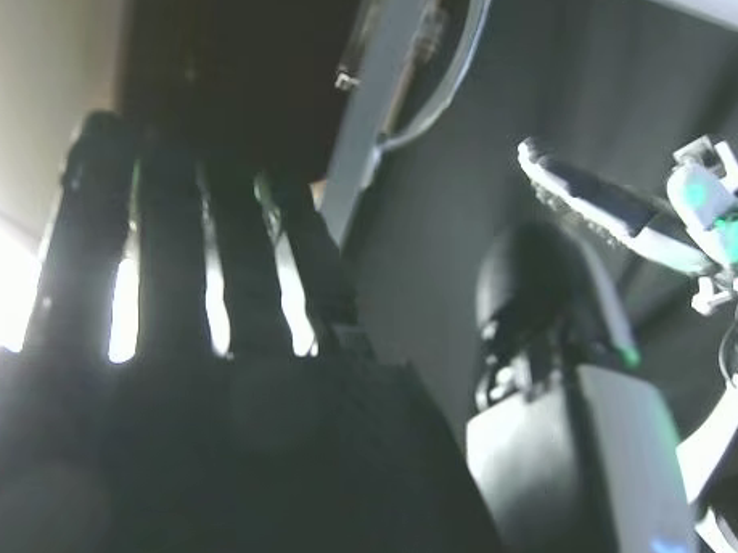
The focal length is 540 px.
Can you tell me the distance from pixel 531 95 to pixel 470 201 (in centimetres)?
23.0

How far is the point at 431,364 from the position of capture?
1280 mm

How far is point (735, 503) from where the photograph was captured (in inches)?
23.80

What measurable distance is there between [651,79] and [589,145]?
0.460 feet

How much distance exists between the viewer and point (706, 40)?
0.857m

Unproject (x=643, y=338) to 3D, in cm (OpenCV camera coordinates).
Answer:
(52.3, 11.8, 102.4)

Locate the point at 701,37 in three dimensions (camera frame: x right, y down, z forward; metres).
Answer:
(0.524, -0.376, 0.858)

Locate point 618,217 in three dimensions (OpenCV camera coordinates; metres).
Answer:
(0.203, -0.047, 0.442)

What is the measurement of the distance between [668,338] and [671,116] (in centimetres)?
39.6

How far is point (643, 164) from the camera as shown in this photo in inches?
37.35

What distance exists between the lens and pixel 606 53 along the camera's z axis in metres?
0.931

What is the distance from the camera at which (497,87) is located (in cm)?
102.9

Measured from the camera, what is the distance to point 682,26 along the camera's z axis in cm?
86.6

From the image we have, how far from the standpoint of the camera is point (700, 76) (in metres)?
0.874

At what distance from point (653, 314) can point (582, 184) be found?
2.233ft

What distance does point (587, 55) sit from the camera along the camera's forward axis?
0.946m
